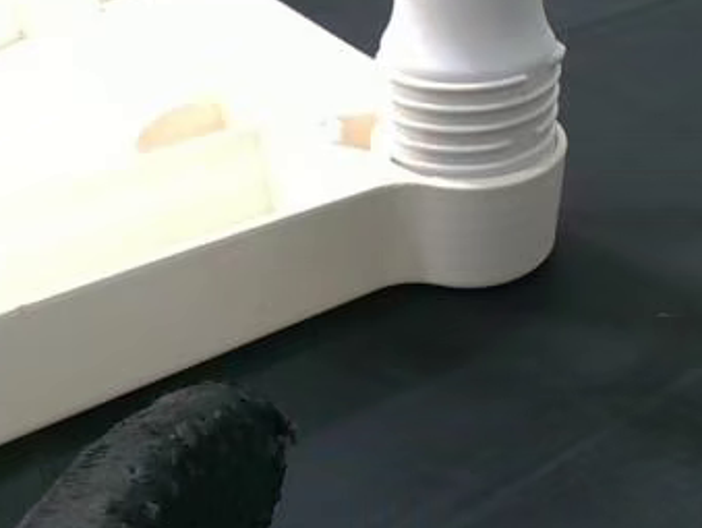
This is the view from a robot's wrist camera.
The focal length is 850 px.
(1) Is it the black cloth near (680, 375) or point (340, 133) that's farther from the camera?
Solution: point (340, 133)
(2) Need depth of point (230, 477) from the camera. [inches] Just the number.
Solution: 3.5
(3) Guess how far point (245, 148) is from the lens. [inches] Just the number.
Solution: 10.7
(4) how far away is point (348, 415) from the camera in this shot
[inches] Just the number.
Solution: 8.7
